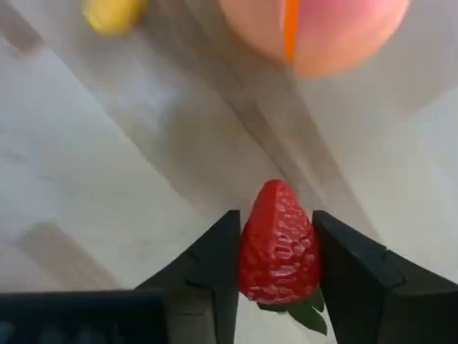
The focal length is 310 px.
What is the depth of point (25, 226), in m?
0.120
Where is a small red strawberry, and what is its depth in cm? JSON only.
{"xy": [280, 268], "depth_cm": 8.6}
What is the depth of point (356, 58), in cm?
8.0
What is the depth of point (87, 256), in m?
0.127
